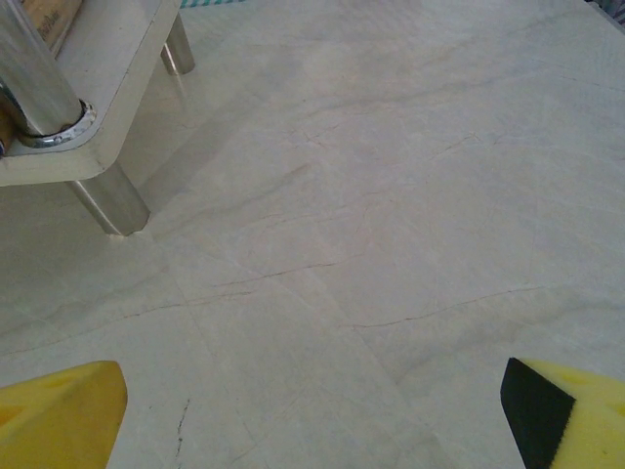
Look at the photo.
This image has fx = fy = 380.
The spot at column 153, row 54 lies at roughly 20.5 cm from the camera.
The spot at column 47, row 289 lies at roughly 18.7 cm from the camera.
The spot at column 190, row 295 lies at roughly 17.9 cm from the camera.
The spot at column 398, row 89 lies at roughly 26.3 cm from the camera.
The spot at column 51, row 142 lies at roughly 14.8 cm from the camera.
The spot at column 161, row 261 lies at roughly 19.2 cm from the camera.
